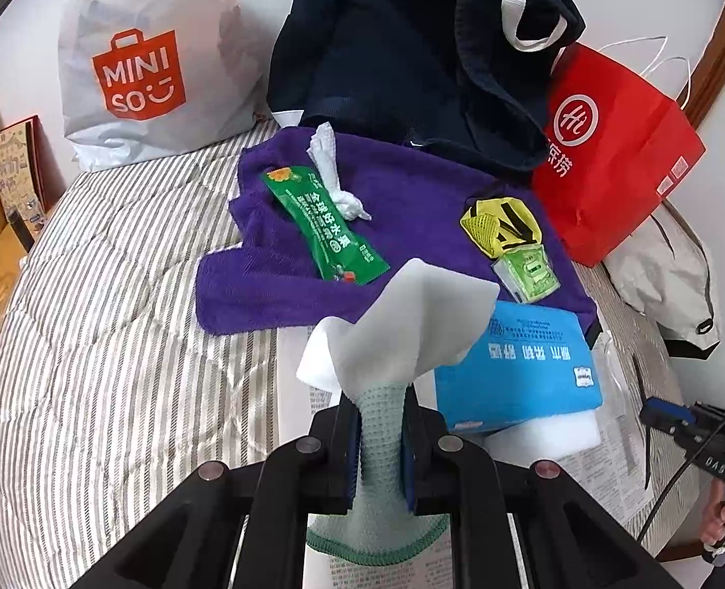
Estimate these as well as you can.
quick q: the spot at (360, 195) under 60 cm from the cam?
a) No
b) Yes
b)

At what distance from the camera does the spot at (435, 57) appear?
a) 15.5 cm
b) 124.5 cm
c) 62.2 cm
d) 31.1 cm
d)

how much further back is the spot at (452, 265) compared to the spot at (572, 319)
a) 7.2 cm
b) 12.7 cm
a)

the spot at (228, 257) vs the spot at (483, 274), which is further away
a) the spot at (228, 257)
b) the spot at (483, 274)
b)

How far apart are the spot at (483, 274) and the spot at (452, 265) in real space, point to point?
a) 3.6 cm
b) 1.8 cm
a)

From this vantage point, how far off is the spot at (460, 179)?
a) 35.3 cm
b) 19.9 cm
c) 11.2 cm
a)

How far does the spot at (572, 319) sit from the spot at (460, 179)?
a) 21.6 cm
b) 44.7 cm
a)

